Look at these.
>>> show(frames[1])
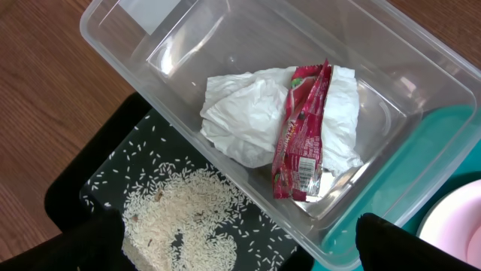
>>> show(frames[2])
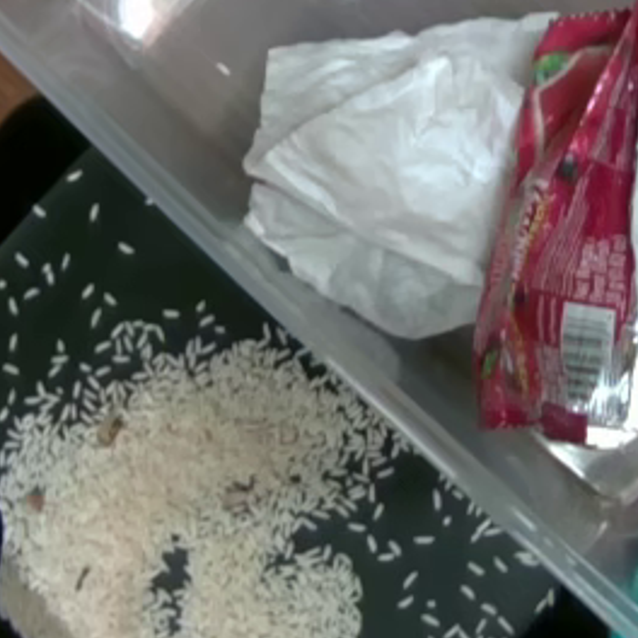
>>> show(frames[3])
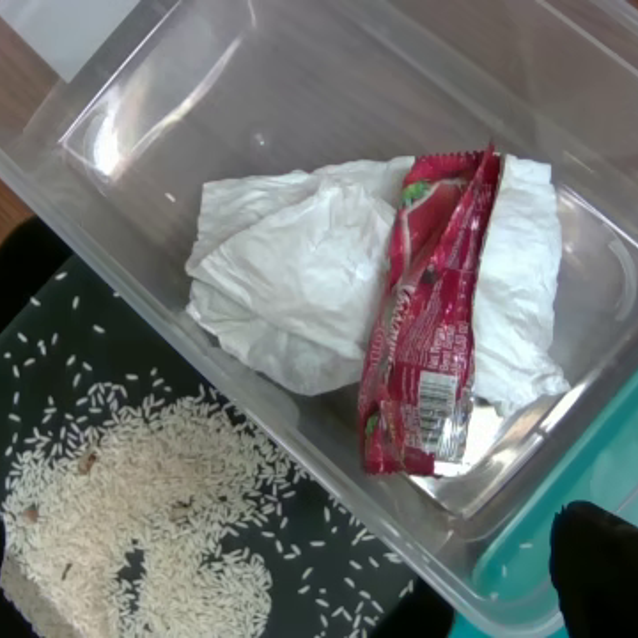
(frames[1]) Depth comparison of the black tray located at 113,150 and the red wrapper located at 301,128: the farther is the black tray.
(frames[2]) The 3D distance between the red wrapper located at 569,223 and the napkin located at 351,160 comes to seven centimetres.
